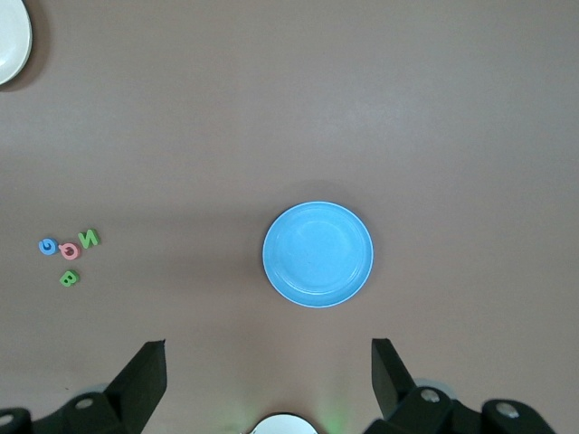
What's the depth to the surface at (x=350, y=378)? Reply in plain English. I'd estimate 69.4 cm.
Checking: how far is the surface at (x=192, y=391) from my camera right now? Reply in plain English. It's 71.4 cm away.
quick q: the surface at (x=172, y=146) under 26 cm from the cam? nope
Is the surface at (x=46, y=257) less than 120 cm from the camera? yep
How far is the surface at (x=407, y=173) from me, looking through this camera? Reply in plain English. I'd say 62.0 cm.
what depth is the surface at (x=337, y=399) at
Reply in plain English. It's about 70.4 cm away.
